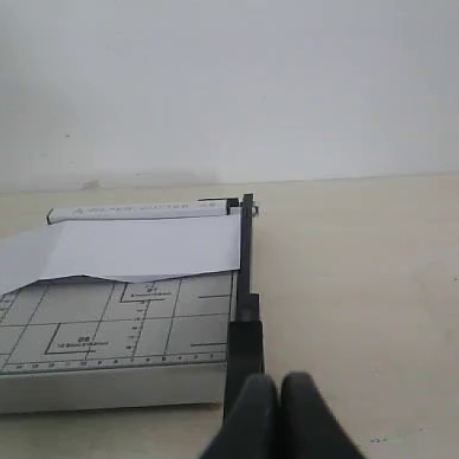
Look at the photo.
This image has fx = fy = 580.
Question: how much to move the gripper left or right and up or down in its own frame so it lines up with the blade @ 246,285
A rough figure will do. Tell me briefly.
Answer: Move 1 inch to the left and 4 inches down.

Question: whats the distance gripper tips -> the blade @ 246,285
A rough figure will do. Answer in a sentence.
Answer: The gap between the jaw tips and the blade @ 246,285 is about 13 inches.

